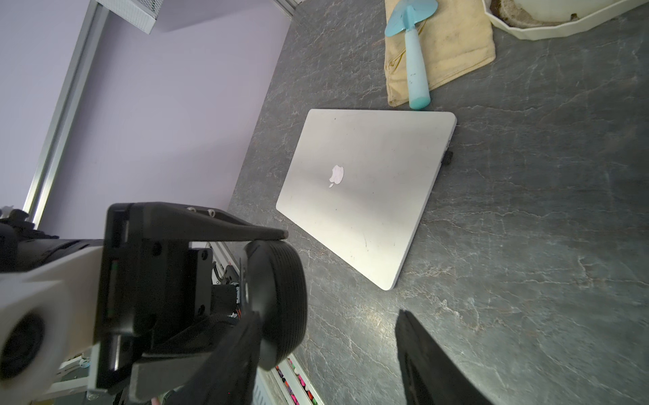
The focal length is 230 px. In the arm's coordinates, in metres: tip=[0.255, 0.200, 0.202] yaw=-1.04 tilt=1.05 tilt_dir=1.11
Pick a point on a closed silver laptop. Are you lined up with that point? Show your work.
Closed silver laptop: pixel (362, 189)
Where the gripper would land if lowered straight down: (463, 304)
Error right in the picture ≈ -0.105 m
Error up in the picture ≈ 0.138 m
Picture right, in the arm's axes = (cos(yaw), sin(yaw)) = (cos(-1.04), sin(-1.04)) = (0.506, -0.862)
Picture up, in the arm's axes = (-sin(yaw), cos(yaw)) = (0.862, 0.506)
Move = error right × picture right + error up × picture up = -0.105 × (0.506, -0.862) + 0.138 × (0.862, 0.506) = (0.066, 0.160) m
Target = tip + move = (0.255, 0.200) + (0.066, 0.160) = (0.321, 0.360) m
Distance to move = √(0.066² + 0.160²) = 0.173 m
Lined up (within 0.02 m)? 0.173 ≥ 0.02, so no
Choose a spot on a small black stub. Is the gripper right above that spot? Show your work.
Small black stub: pixel (448, 157)
Where the gripper would land if lowered straight down: (463, 304)
Error right in the picture ≈ 0.012 m (measured in the arm's xy plane; from this camera angle, the point appears left of the landing spot)
Error up in the picture ≈ 0.146 m
Picture right, in the arm's axes = (cos(yaw), sin(yaw)) = (cos(-1.04), sin(-1.04)) = (0.506, -0.862)
Picture up, in the arm's axes = (-sin(yaw), cos(yaw)) = (0.862, 0.506)
Move = error right × picture right + error up × picture up = 0.012 × (0.506, -0.862) + 0.146 × (0.862, 0.506) = (0.132, 0.064) m
Target = tip + move = (0.255, 0.200) + (0.132, 0.064) = (0.387, 0.264) m
Distance to move = √(0.132² + 0.064²) = 0.147 m
Lined up (within 0.02 m)? 0.147 ≥ 0.02, so no
